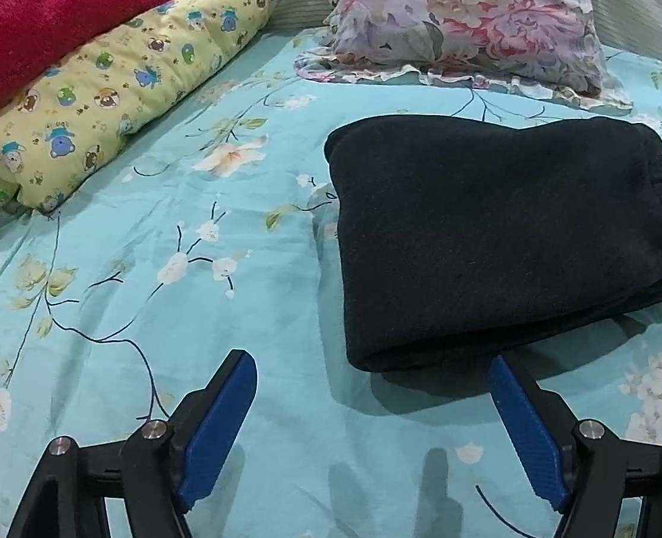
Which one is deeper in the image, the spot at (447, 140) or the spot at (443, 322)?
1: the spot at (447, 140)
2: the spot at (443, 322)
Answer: 1
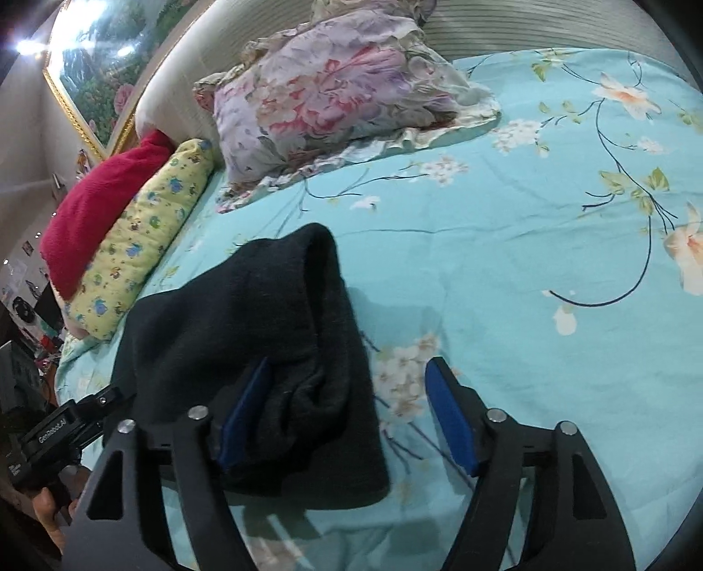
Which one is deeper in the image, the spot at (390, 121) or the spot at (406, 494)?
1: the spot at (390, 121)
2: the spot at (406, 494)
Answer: 1
